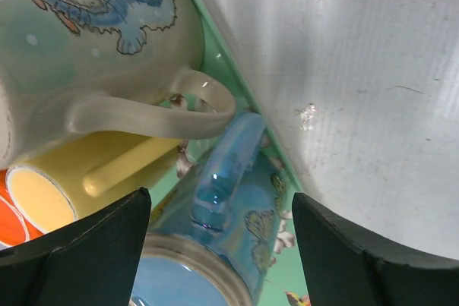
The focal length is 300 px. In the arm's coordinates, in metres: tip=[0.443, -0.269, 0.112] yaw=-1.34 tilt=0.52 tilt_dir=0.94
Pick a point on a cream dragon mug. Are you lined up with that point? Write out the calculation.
Cream dragon mug: pixel (79, 47)
Spot straight below the gripper: (219, 198)
Error right in the image: about -0.052 m
Error up in the image: about 0.071 m
Image right, in the arm's axes = (cos(yaw), sin(yaw)) = (cos(-1.34), sin(-1.34)) = (0.229, -0.973)
Image up, in the arm's axes = (-sin(yaw), cos(yaw)) = (0.973, 0.229)
Move = error right * image right + error up * image up = -0.052 * (0.229, -0.973) + 0.071 * (0.973, 0.229) = (0.057, 0.067) m
New position = tip + move = (0.443, -0.269) + (0.057, 0.067) = (0.500, -0.202) m
Distance to move = sqrt(0.057^2 + 0.067^2) = 0.088 m
Lined up (within 0.02 m)? 0.088 >= 0.02, so no
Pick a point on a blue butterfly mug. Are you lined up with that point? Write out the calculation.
Blue butterfly mug: pixel (223, 244)
Spot straight below the gripper: (219, 198)
Error right in the image: about 0.005 m
Error up in the image: about -0.022 m
Image right, in the arm's axes = (cos(yaw), sin(yaw)) = (cos(-1.34), sin(-1.34)) = (0.229, -0.973)
Image up, in the arm's axes = (-sin(yaw), cos(yaw)) = (0.973, 0.229)
Move = error right * image right + error up * image up = 0.005 * (0.229, -0.973) + (-0.022) * (0.973, 0.229) = (-0.020, -0.010) m
New position = tip + move = (0.443, -0.269) + (-0.020, -0.010) = (0.423, -0.279) m
Distance to move = sqrt((-0.020)^2 + (-0.010)^2) = 0.022 m
Lined up (within 0.02 m)? 0.022 >= 0.02, so no
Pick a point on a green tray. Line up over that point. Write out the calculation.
Green tray: pixel (292, 286)
Spot straight below the gripper: (219, 198)
Error right in the image: about 0.036 m
Error up in the image: about -0.158 m
Image right, in the arm's axes = (cos(yaw), sin(yaw)) = (cos(-1.34), sin(-1.34)) = (0.229, -0.973)
Image up, in the arm's axes = (-sin(yaw), cos(yaw)) = (0.973, 0.229)
Move = error right * image right + error up * image up = 0.036 * (0.229, -0.973) + (-0.158) * (0.973, 0.229) = (-0.145, -0.071) m
New position = tip + move = (0.443, -0.269) + (-0.145, -0.071) = (0.298, -0.340) m
Distance to move = sqrt((-0.145)^2 + (-0.071)^2) = 0.161 m
Lined up before moving (within 0.02 m)? 0.161 >= 0.02, so no
